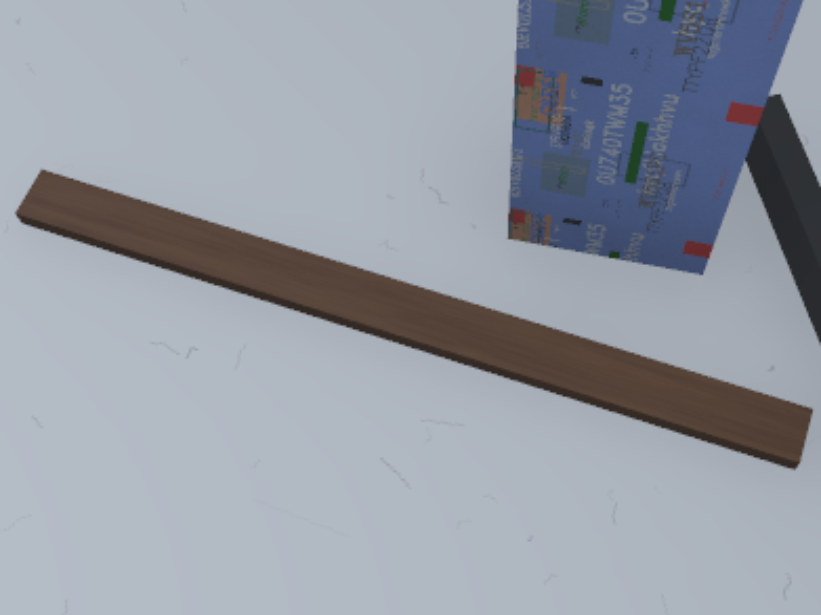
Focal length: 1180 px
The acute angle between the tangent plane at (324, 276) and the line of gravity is 90°.
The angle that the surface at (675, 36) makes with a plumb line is 0°.
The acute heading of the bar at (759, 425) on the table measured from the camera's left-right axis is 21°.
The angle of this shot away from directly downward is 27°.
